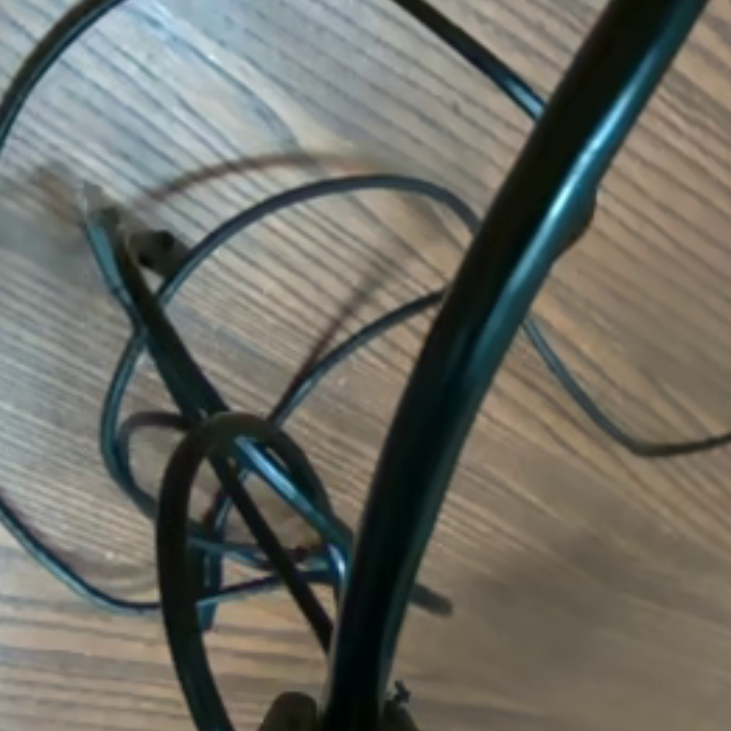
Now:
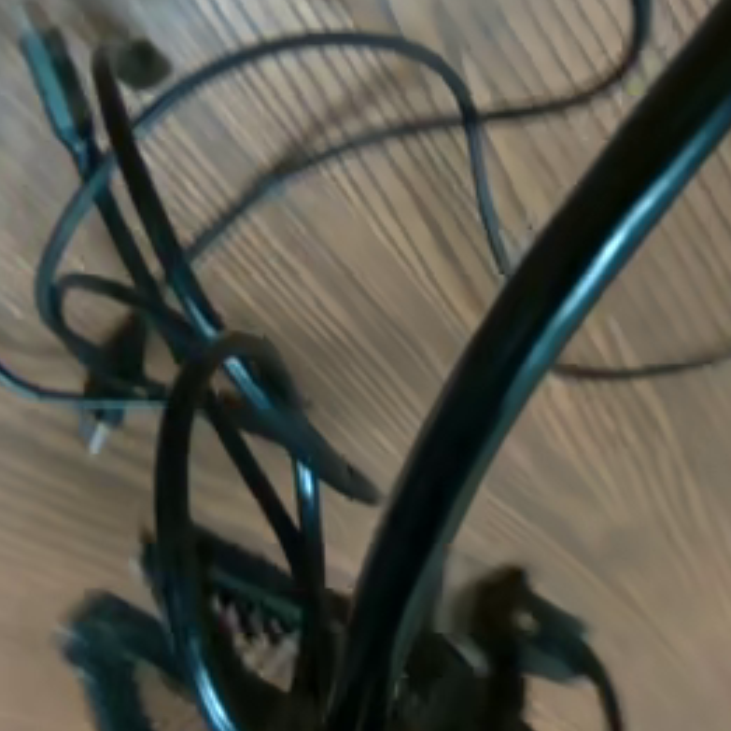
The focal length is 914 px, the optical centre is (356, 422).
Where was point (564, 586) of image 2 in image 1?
out of view
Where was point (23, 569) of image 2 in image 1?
out of view
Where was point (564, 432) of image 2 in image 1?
[670, 512]
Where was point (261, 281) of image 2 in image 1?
[322, 464]
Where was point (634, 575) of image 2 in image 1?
out of view
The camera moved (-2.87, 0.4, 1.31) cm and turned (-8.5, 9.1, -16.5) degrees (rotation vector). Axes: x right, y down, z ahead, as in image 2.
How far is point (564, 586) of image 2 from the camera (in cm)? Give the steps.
In image 1: out of view, so can't triangulate
Depth ≈ 52.4 cm
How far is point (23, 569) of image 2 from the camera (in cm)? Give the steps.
In image 1: out of view, so can't triangulate
Depth ≈ 36.1 cm
